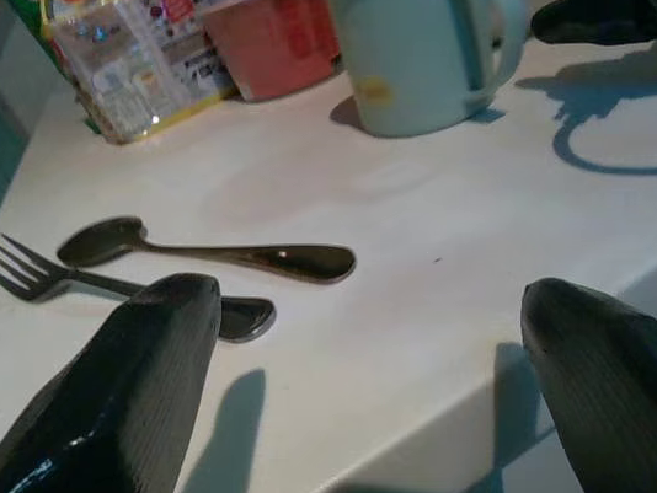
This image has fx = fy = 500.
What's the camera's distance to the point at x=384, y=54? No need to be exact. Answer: 25cm
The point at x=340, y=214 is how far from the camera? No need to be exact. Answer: 22cm
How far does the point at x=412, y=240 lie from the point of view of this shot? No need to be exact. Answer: 19cm
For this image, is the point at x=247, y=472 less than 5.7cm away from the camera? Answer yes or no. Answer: no
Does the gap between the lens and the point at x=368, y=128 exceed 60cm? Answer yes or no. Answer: no
